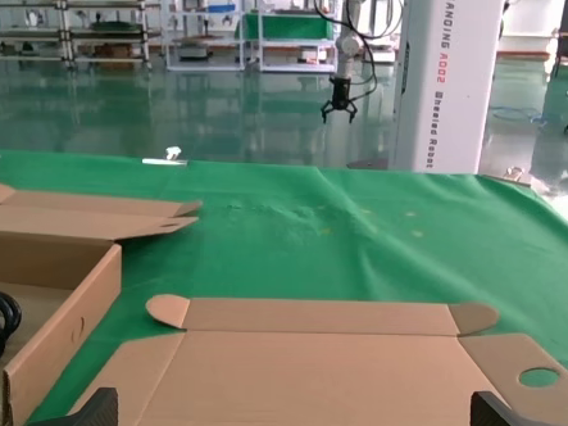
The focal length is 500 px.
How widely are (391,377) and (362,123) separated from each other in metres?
3.532

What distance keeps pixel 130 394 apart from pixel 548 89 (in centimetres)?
541.1

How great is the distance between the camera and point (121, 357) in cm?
39.1

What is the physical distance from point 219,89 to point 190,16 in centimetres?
129.6

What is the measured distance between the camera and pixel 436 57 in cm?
152.0

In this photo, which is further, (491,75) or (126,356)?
(491,75)

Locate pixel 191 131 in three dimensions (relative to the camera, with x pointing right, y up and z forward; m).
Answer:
(-0.661, 0.584, 3.573)

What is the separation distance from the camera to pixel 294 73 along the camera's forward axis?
5.507 meters

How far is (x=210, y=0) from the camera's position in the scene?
5608 mm

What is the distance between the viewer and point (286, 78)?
5361mm

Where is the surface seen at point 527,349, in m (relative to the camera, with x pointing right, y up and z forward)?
(0.197, -0.111, 0.410)

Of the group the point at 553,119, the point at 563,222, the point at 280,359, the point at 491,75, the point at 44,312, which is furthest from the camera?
the point at 553,119

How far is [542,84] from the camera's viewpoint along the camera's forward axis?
4951 millimetres

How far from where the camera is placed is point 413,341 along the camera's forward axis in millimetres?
415

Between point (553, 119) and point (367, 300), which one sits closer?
point (367, 300)

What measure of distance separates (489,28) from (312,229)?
119.3 centimetres

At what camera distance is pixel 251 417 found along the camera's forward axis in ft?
1.021

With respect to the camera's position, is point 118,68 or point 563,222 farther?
point 118,68

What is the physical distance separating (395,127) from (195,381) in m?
1.549

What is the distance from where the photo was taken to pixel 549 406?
353mm

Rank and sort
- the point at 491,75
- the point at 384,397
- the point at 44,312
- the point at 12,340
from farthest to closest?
the point at 491,75 > the point at 44,312 > the point at 12,340 > the point at 384,397

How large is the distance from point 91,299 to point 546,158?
11.587ft

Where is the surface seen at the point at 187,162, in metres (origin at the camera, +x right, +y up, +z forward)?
(-0.160, 0.084, 0.831)
